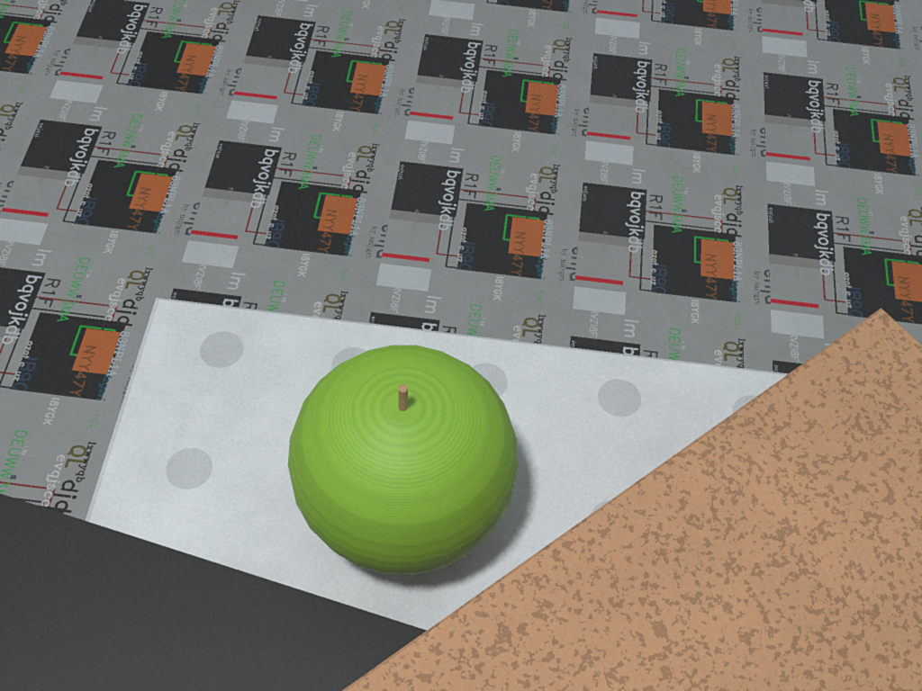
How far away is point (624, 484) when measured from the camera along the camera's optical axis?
0.36 m

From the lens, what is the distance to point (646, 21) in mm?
1360

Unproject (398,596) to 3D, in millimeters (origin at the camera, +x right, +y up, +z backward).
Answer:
(-19, -74, -341)

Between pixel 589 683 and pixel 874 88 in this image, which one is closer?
pixel 589 683

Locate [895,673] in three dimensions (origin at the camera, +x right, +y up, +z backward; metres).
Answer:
(0.096, -0.073, -0.255)

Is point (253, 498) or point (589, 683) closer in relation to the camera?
point (589, 683)

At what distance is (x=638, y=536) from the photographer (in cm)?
27.0

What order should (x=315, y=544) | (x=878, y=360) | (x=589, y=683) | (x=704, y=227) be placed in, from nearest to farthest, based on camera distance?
1. (x=589, y=683)
2. (x=878, y=360)
3. (x=315, y=544)
4. (x=704, y=227)

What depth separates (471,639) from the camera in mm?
255

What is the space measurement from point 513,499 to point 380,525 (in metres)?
0.07

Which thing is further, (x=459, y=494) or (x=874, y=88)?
(x=874, y=88)

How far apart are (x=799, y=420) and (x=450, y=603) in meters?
0.12

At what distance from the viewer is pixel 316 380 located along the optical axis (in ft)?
1.24

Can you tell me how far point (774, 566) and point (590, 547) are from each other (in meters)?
0.04

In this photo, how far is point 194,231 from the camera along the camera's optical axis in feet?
3.83

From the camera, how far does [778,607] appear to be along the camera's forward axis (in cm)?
26.2

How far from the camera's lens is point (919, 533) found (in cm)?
27.3

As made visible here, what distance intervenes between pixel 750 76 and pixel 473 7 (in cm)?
33.4

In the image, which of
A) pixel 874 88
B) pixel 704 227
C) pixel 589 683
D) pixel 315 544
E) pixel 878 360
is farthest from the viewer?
pixel 874 88

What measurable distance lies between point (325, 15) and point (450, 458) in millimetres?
1132

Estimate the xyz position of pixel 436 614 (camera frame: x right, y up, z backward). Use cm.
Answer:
(-0.7, -7.9, -33.8)

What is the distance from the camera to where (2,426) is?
1.04 m

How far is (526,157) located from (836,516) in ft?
3.26
